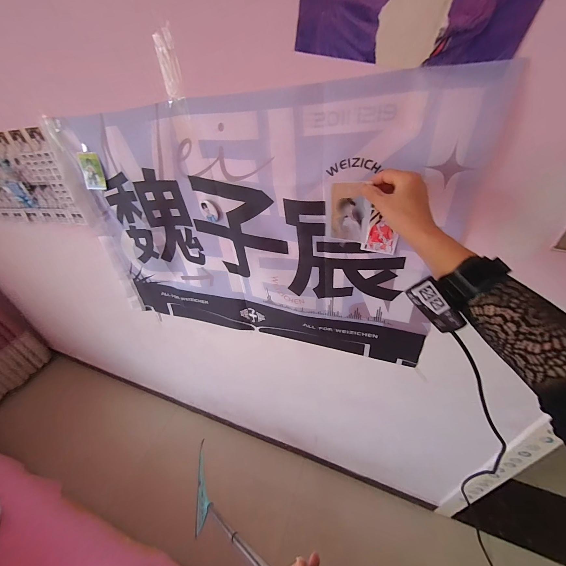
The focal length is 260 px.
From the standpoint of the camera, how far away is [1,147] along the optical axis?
79.4 cm

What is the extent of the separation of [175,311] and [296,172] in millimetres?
709

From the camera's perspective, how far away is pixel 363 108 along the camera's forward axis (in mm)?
402

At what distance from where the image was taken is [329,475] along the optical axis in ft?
4.348

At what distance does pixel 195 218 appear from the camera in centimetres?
66.9

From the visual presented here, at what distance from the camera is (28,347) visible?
6.140 feet

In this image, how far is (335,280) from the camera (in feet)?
2.021

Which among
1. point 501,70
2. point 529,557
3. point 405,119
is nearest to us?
point 501,70

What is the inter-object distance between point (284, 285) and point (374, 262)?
23.1cm

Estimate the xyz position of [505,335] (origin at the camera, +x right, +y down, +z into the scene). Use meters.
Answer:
(0.238, 0.056, 0.276)

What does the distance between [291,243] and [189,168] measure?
28.6cm

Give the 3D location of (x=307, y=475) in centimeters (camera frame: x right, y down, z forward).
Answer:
(12.8, 100.0, 134.6)

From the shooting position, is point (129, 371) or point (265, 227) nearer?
point (265, 227)

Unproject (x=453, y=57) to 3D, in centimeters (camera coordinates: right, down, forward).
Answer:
(22.1, -29.3, 33.6)

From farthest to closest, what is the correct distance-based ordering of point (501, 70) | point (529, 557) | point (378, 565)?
point (378, 565)
point (529, 557)
point (501, 70)

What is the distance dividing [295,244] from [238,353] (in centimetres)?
71.8

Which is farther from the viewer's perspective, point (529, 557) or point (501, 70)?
point (529, 557)

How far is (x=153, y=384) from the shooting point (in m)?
1.657

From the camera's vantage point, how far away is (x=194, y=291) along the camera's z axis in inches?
33.70

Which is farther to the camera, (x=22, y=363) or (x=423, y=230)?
(x=22, y=363)

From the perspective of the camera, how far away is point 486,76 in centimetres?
32.6

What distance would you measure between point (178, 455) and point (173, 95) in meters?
1.800

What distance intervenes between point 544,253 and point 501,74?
284 mm
